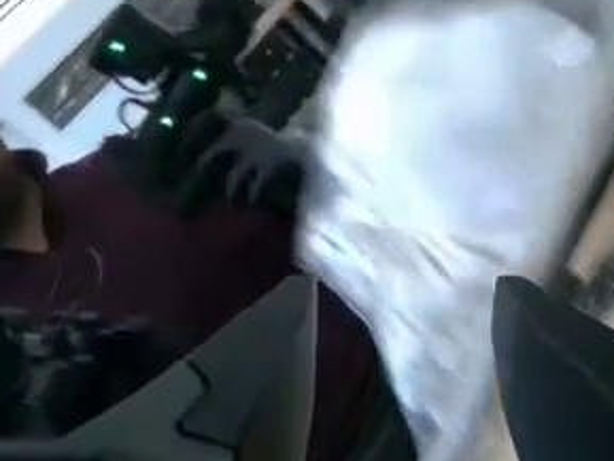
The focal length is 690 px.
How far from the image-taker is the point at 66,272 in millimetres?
742

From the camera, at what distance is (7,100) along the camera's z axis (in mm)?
4086

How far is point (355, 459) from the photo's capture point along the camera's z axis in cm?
37.4

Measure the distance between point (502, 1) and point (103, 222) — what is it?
0.669 m

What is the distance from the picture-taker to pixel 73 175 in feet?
2.671

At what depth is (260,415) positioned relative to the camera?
67 millimetres

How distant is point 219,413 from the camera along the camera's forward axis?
64mm

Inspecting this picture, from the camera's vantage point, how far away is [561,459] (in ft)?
0.262

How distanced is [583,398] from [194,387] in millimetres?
41

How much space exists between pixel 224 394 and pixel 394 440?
33.1 cm

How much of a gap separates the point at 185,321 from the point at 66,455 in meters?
0.714

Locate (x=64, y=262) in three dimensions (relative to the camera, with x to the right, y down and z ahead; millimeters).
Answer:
(-255, 32, 747)

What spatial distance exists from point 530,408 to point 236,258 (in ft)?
2.300

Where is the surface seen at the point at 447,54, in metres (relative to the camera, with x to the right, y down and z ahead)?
(0.033, -0.041, 0.157)

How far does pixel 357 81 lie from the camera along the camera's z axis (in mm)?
161

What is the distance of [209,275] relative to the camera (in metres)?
0.762

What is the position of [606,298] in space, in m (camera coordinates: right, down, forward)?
(0.161, 0.036, 0.366)
